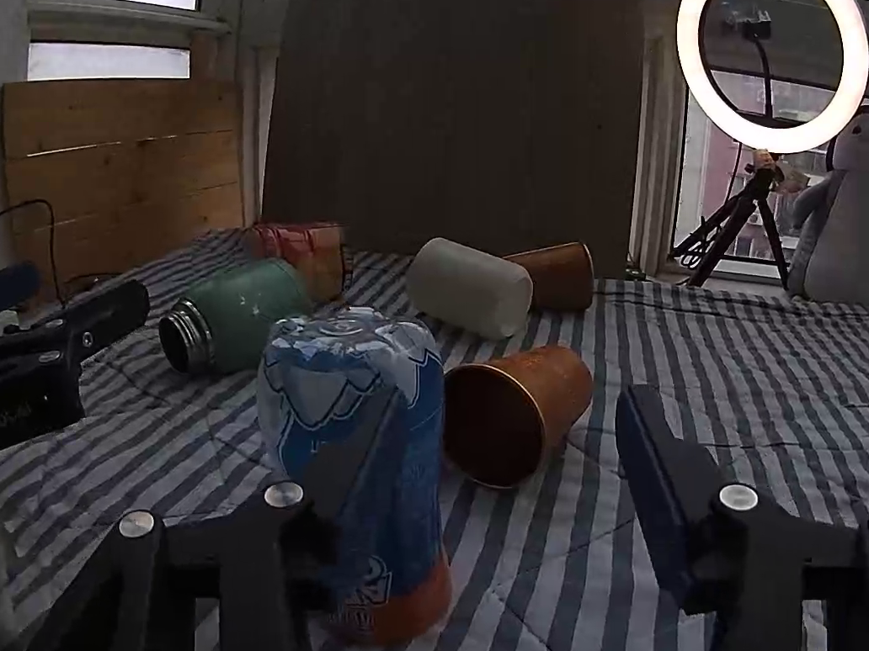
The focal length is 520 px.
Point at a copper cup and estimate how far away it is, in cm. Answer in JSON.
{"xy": [560, 272], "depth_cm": 51.2}
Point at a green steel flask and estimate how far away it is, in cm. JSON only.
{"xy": [214, 329], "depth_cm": 33.1}
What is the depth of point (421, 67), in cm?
67.4
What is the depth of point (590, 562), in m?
0.212
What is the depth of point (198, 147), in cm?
71.2
